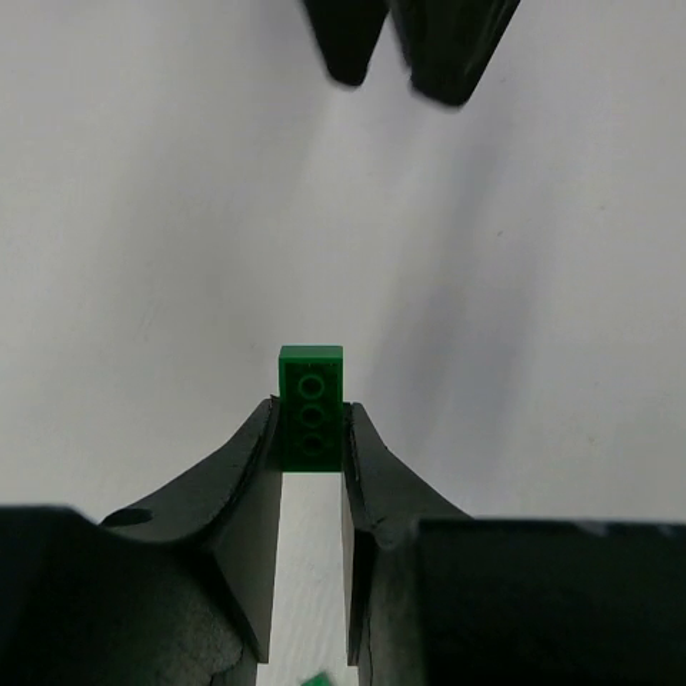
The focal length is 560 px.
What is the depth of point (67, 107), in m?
0.36
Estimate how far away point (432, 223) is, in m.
0.35
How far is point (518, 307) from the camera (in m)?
0.34
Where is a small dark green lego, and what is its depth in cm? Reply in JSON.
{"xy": [310, 368], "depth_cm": 13.9}
